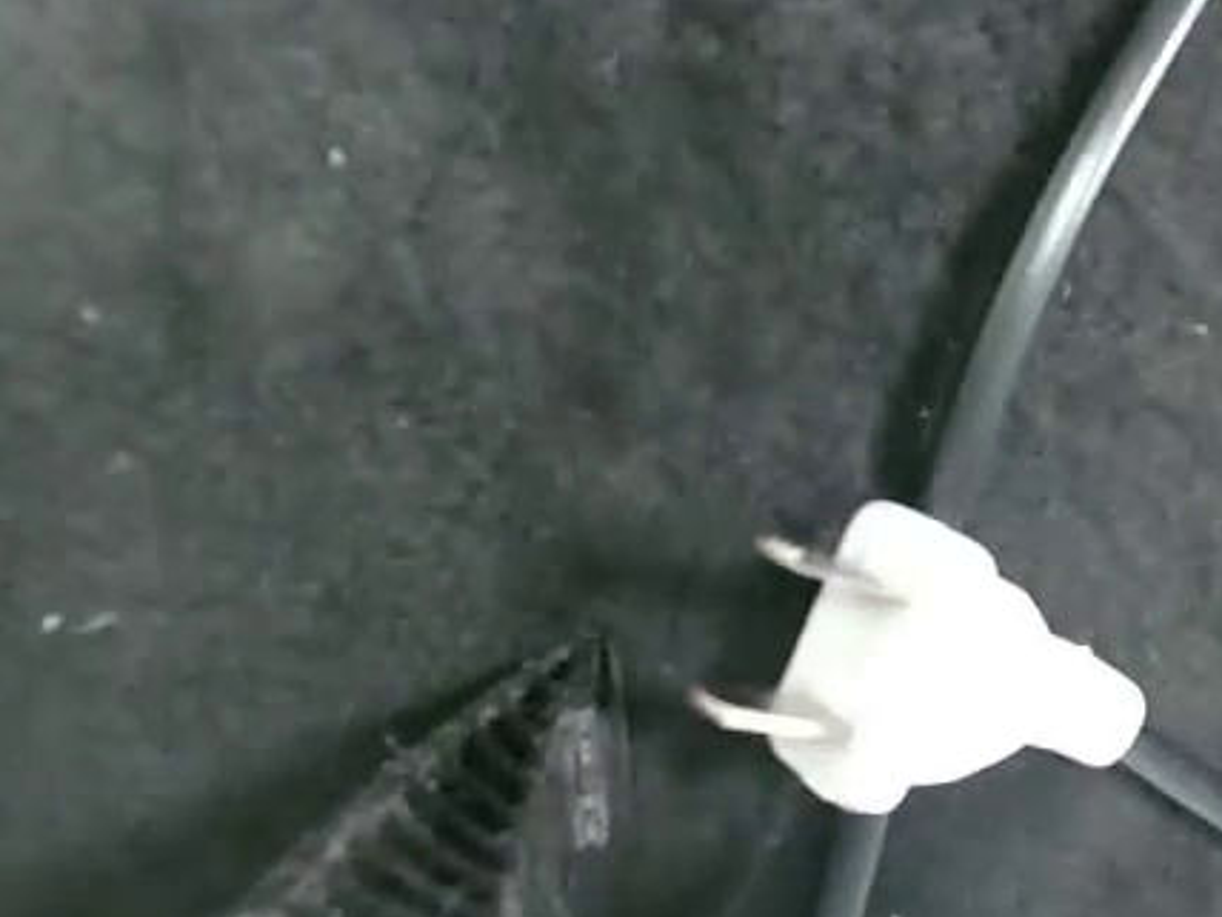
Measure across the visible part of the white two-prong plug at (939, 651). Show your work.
Real size ≈ 2.5 cm
Edges: (832, 802), (998, 569)
Size in the image = √((998 − 832)² + (802 − 569)²) = 286 px
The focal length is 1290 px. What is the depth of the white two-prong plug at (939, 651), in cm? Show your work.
Depth = focal length × real size ÷ size in the image = 1290 × 2.5 ÷ 286 = 11.3 cm
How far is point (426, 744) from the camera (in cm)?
10.5
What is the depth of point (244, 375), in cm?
10.3
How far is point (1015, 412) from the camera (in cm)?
12.3
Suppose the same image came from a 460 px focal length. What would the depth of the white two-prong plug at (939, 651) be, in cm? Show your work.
Depth = focal length × real size ÷ size in the image = 460 × 2.5 ÷ 286 = 4.0 cm
